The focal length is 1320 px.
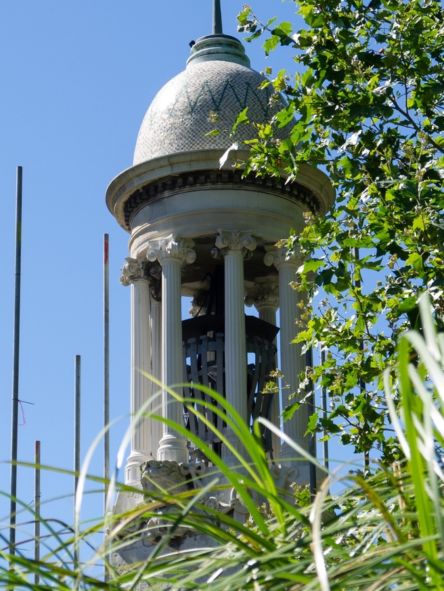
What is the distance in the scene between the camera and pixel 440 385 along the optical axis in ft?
6.38

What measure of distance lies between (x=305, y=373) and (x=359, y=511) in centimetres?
906

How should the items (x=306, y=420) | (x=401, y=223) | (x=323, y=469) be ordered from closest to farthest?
(x=323, y=469)
(x=401, y=223)
(x=306, y=420)

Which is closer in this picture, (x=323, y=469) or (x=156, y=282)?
(x=323, y=469)

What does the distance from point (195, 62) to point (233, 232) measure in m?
4.09

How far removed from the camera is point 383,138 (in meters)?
10.9

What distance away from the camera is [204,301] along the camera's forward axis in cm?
2637

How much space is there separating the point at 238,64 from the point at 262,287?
4434 mm

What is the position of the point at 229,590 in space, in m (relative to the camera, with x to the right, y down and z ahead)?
(0.01, 0.53, 2.39)

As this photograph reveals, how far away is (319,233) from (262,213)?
12.6m

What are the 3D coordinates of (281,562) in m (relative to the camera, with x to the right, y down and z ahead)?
(0.11, 0.52, 2.58)

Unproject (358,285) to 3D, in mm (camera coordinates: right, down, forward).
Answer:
(1146, -88, 11145)

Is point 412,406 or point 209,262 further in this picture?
point 209,262

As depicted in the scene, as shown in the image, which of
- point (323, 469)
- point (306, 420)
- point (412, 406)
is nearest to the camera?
point (412, 406)

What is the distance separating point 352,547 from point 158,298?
880 inches

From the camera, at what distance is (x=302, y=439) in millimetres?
22094

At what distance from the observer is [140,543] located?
70.6ft

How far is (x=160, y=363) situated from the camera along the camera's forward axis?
78.9 ft

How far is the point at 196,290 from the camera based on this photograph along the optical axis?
86.7 feet

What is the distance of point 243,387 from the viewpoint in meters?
22.8

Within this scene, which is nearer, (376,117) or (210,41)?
(376,117)

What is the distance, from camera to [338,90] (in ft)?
37.1

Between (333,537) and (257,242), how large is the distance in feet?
70.0
